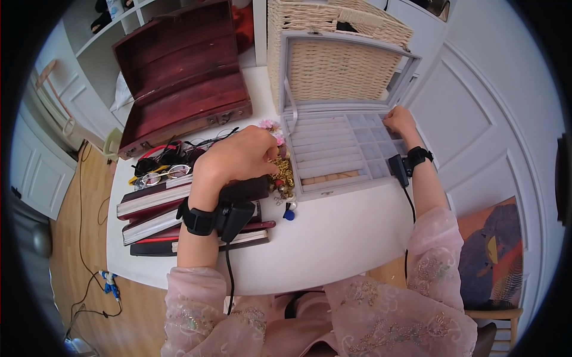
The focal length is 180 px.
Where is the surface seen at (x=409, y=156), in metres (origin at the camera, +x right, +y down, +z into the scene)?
(0.244, -0.047, 0.319)

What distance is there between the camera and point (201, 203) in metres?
0.182

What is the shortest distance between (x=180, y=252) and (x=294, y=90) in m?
0.374

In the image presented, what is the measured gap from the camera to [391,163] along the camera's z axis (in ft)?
1.166

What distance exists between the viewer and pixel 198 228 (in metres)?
0.191

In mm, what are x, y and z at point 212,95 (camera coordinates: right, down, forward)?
(-220, -237, 446)

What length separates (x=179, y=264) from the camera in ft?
0.708

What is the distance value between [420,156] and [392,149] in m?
0.120

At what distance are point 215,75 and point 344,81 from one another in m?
0.383

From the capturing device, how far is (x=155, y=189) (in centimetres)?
29.0

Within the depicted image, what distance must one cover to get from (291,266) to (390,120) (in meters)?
0.379

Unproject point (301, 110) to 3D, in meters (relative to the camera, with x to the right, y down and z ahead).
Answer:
(0.025, -0.160, 0.405)

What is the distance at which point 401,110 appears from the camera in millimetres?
352

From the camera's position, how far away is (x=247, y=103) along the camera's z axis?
0.363 m

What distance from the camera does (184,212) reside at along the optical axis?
18.6 centimetres

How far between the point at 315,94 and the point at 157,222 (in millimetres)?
421

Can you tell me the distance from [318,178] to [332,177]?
3.1cm

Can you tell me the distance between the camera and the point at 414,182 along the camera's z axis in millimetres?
300
